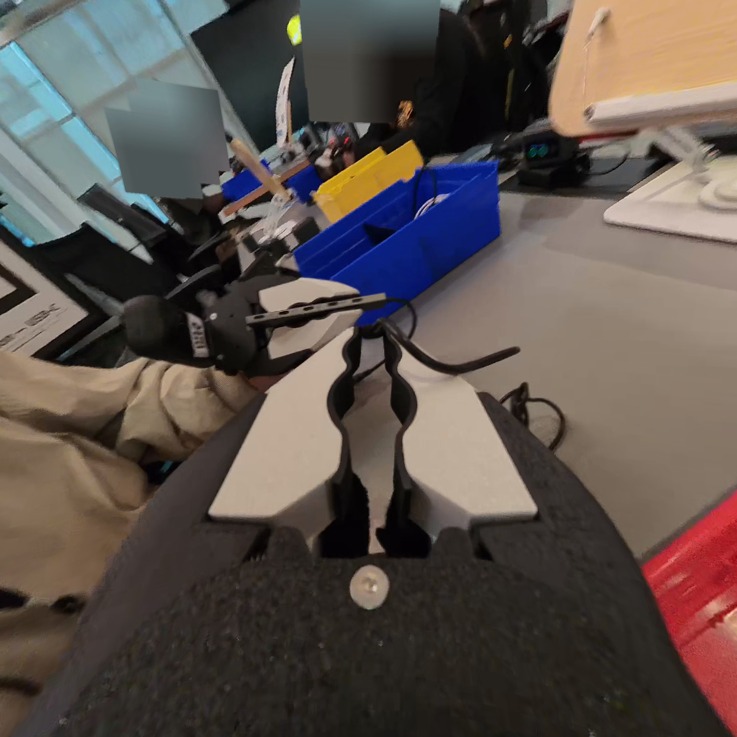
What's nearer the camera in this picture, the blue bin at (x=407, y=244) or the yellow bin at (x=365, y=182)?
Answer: The blue bin.
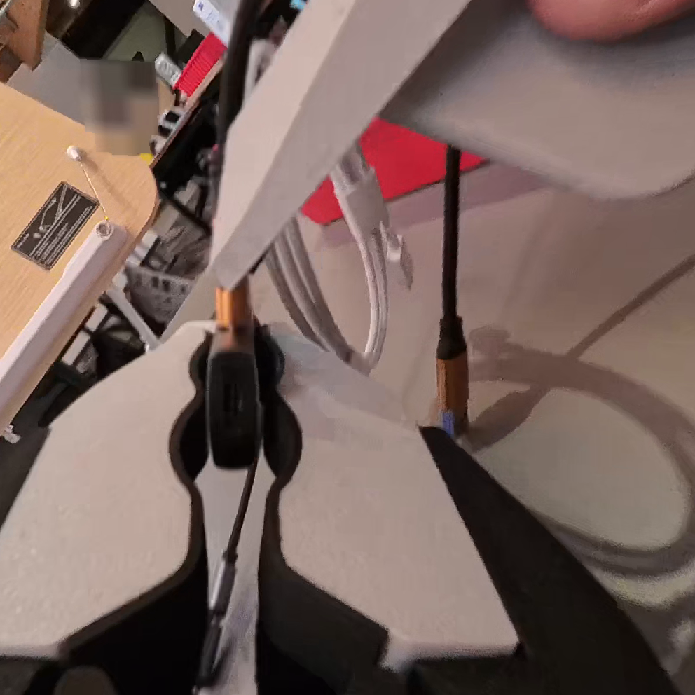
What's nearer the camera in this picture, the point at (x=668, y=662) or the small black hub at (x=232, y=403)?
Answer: The small black hub at (x=232, y=403).
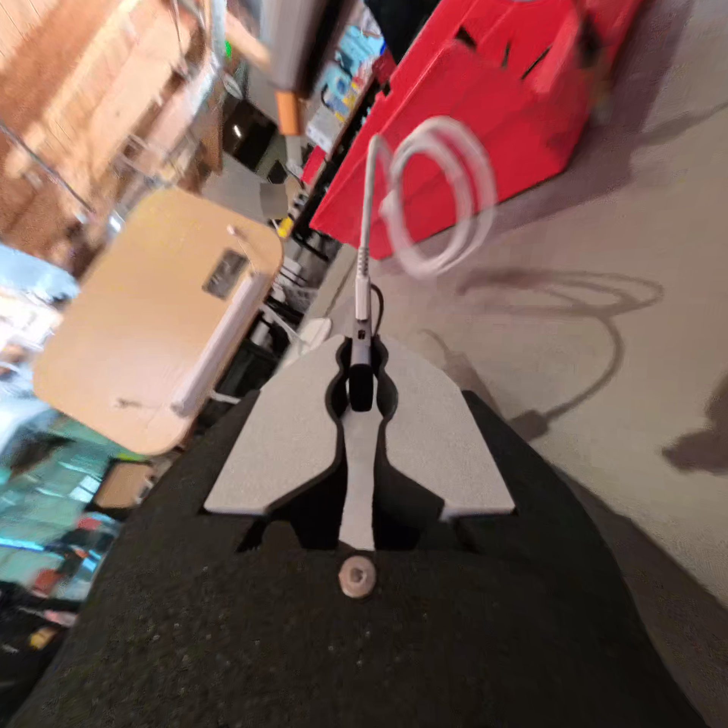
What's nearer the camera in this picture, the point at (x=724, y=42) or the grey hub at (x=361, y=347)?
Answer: The grey hub at (x=361, y=347).
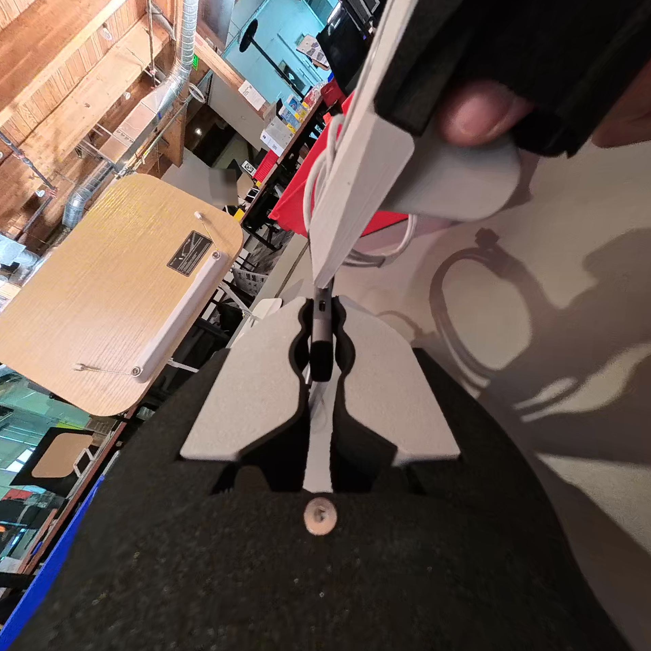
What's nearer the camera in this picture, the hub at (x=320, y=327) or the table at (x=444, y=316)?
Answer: The hub.
